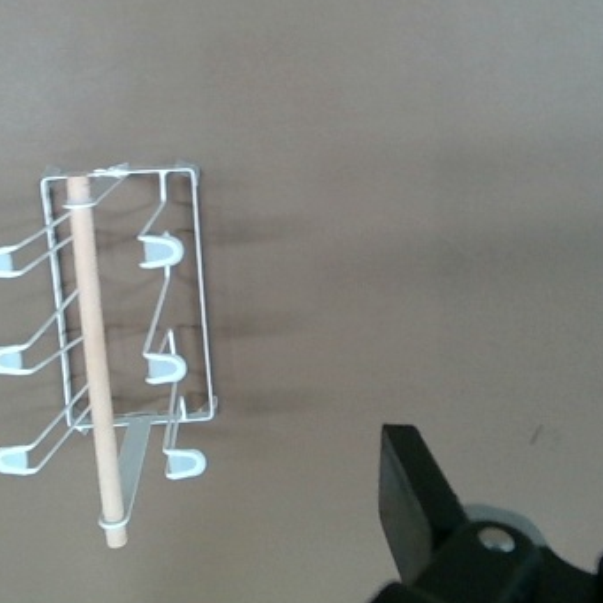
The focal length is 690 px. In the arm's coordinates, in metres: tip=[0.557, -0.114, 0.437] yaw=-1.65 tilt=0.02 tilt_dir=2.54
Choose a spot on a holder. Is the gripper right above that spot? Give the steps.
Holder: at (181, 465)
Spot straight below the gripper: (214, 226)
Gap right in the picture ≈ -0.023 m
Gap up in the picture ≈ -0.143 m
Picture right, in the arm's axes = (cos(yaw), sin(yaw)) = (cos(-1.65), sin(-1.65)) = (-0.079, -0.997)
Picture up, in the arm's axes = (-sin(yaw), cos(yaw)) = (0.997, -0.079)
Move = gap right × picture right + gap up × picture up = -0.023 × (-0.079, -0.997) + (-0.143) × (0.997, -0.079) = (-0.141, 0.034) m
Goal = tip + move = (0.557, -0.114) + (-0.141, 0.034) = (0.416, -0.080) m
Distance to move = √((-0.141)² + 0.034²) = 0.145 m
Lined up (within 0.02 m)? 0.145 ≥ 0.02, so no
